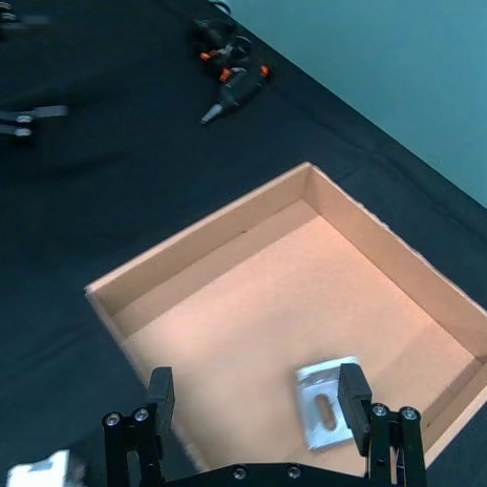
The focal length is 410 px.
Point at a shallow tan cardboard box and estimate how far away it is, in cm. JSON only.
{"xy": [290, 279], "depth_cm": 32.1}
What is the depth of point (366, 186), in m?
0.384
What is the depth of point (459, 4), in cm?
56.6
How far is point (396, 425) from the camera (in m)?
0.131
